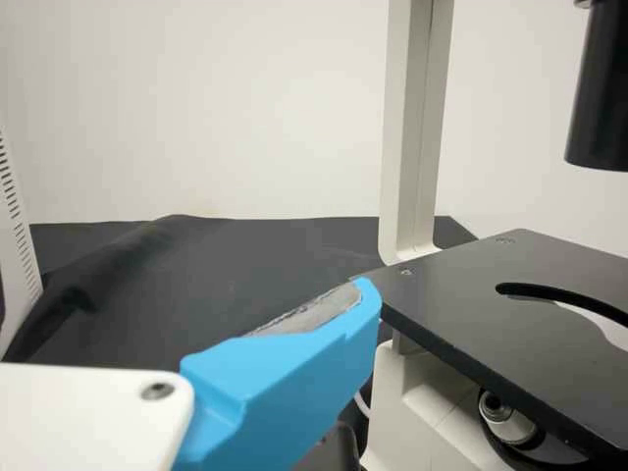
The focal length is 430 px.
Q1. Tell me the distance between the camera and the dark condenser tube. (Unit: inches)
A1. Looks like 7.7 inches.

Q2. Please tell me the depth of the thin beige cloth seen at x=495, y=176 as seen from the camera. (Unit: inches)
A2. I don't see a thin beige cloth.

Q3. Depth to the surface at x=567, y=51, please. (Unit: inches)
A3. Roughly 36.5 inches from the viewpoint.

Q4. Give the depth of the surface at x=329, y=153 relative to the camera. (Unit: inches)
A4. It's 43.0 inches away.

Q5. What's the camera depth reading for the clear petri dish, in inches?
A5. The camera can't see the clear petri dish from here.

Q6. What's farther from the viewpoint: the black stage seen at x=509, y=304 or the surface at x=271, y=45?
A6. The more distant is the surface at x=271, y=45.

